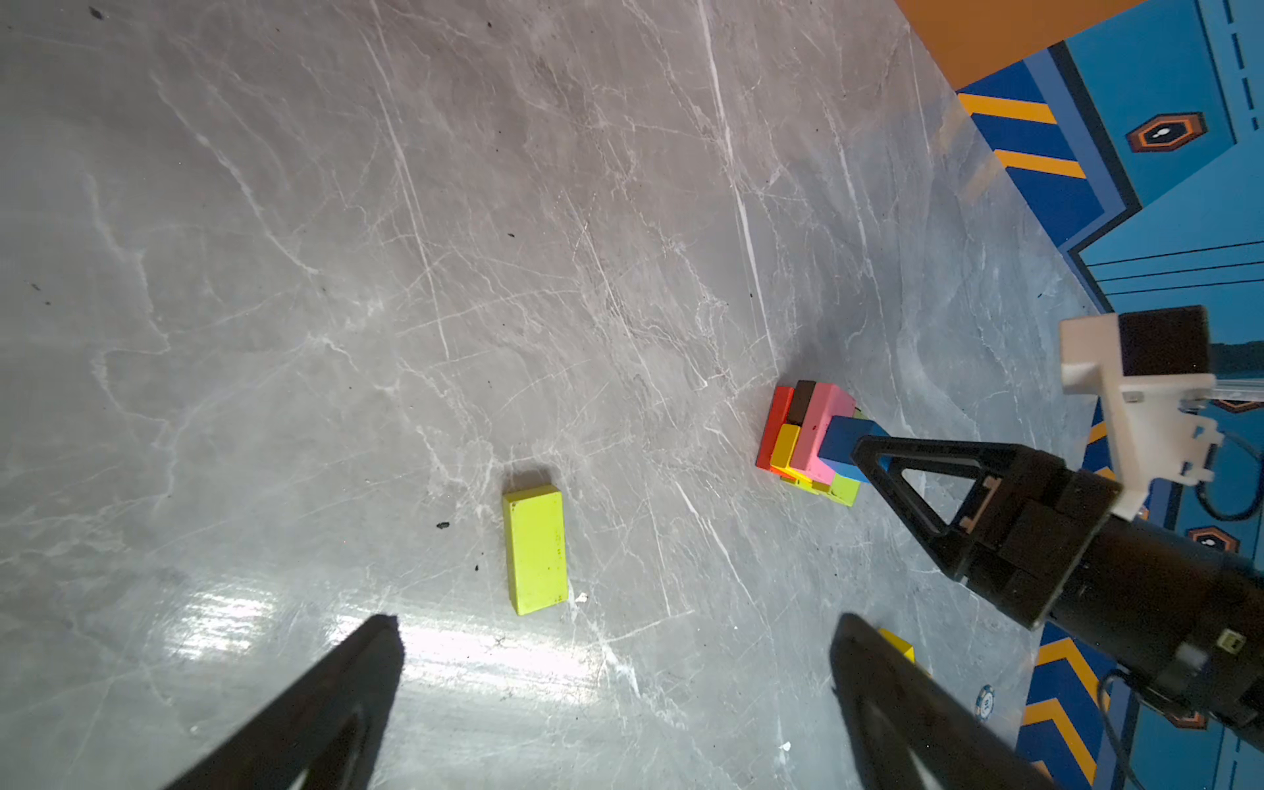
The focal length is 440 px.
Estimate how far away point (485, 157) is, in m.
0.233
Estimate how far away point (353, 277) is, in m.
0.209
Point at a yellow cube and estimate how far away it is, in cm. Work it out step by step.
Location: (533, 508)
Endpoints: (531, 489), (540, 609)
Size in pixels = sqrt((540 - 531)^2 + (609 - 489)^2) = 120 px
Actual size ≈ 6.4 cm
Depth = focal length * actual size / size in pixels = 440 * 6.4 / 120 = 23.5 cm
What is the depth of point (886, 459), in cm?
26.6
